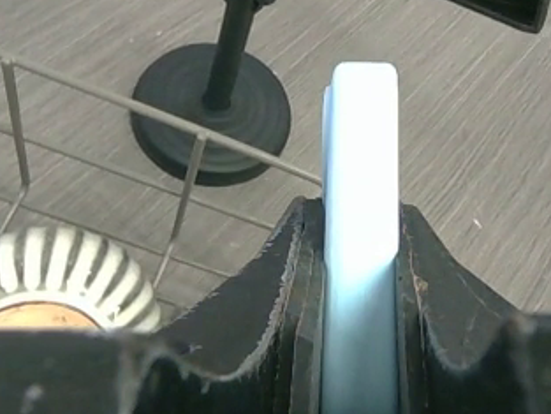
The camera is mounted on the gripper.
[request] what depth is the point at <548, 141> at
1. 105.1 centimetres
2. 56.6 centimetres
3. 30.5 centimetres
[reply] 2
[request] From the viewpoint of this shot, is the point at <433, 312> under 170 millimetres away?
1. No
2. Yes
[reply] 2
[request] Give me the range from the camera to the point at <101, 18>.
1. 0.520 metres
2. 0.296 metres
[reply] 1
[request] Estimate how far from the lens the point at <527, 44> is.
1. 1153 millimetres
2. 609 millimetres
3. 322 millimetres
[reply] 2
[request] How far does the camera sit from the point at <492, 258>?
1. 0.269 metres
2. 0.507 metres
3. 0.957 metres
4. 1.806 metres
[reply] 2
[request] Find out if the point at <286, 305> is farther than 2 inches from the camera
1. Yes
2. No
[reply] 1
